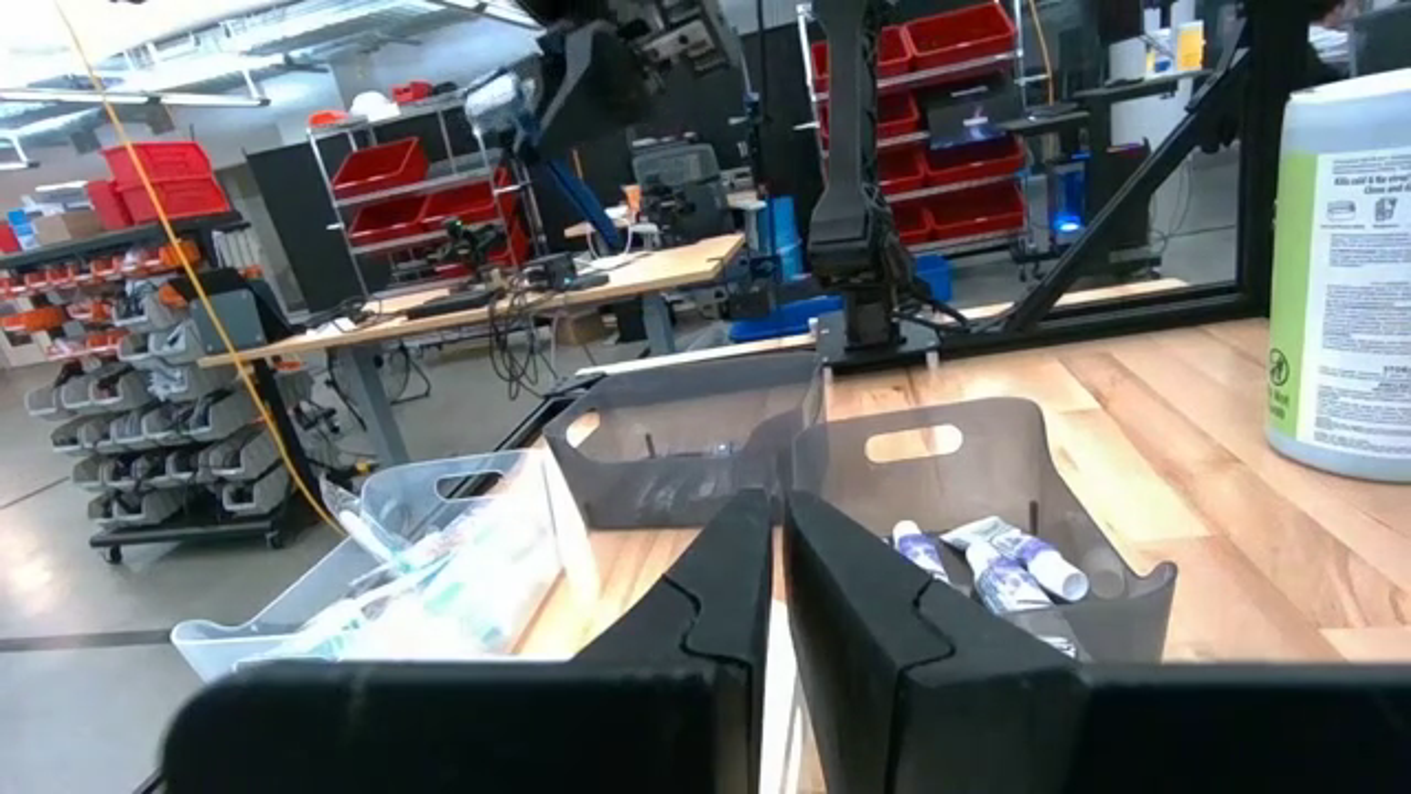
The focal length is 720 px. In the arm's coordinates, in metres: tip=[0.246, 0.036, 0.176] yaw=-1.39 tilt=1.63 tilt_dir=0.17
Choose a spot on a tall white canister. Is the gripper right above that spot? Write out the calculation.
Tall white canister: pixel (1339, 320)
Spot straight below the gripper: below the picture
Offset right in the picture ≈ 0.324 m
Offset up in the picture ≈ 0.285 m
Picture right, in the arm's axes = (cos(yaw), sin(yaw)) = (cos(-1.39), sin(-1.39)) = (0.180, -0.984)
Picture up, in the arm's axes = (-sin(yaw), cos(yaw)) = (0.984, 0.180)
Move = offset right * picture right + offset up * picture up = 0.324 * (0.180, -0.984) + 0.285 * (0.984, 0.180) = (0.339, -0.268) m
Goal = tip + move = (0.246, 0.036) + (0.339, -0.268) = (0.585, -0.232) m
Length of the move = sqrt(0.339^2 + (-0.268)^2) = 0.432 m
Lined up (within 0.02 m)? 0.432 >= 0.02, so no
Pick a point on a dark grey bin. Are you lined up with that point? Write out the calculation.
Dark grey bin: pixel (997, 477)
Spot straight below the gripper: below the picture
Offset right in the picture ≈ 0.137 m
Offset up in the picture ≈ 0.297 m
Picture right, in the arm's axes = (cos(yaw), sin(yaw)) = (cos(-1.39), sin(-1.39)) = (0.180, -0.984)
Picture up, in the arm's axes = (-sin(yaw), cos(yaw)) = (0.984, 0.180)
Move = offset right * picture right + offset up * picture up = 0.137 * (0.180, -0.984) + 0.297 * (0.984, 0.180) = (0.317, -0.081) m
Goal = tip + move = (0.246, 0.036) + (0.317, -0.081) = (0.563, -0.045) m
Length of the move = sqrt(0.317^2 + (-0.081)^2) = 0.327 m
Lined up (within 0.02 m)? 0.327 >= 0.02, so no
